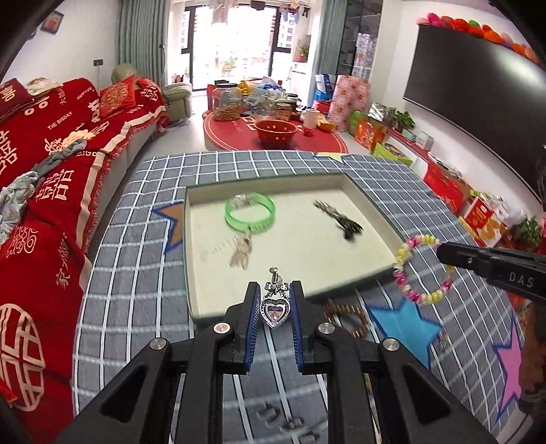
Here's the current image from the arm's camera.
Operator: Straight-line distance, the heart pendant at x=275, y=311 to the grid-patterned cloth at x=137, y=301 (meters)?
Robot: 0.187 m
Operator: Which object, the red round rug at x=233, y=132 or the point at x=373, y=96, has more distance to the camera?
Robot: the point at x=373, y=96
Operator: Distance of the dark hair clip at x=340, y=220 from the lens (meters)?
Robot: 0.316 m
